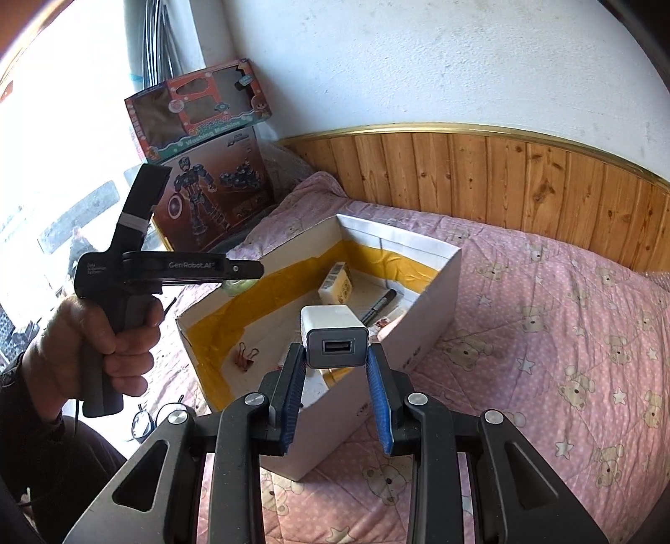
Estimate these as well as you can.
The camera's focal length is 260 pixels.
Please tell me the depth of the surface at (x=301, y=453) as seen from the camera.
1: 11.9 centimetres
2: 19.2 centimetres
2: 19.2 centimetres
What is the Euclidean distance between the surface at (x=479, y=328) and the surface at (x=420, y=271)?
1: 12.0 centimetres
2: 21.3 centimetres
1: 12.0 centimetres
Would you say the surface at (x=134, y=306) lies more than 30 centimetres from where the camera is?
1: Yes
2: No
2: No
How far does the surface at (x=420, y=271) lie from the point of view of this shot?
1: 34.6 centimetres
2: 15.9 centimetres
1: 34.6 centimetres
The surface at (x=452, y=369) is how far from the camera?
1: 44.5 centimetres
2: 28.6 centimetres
2: 28.6 centimetres
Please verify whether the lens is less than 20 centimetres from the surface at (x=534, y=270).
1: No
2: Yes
1: No
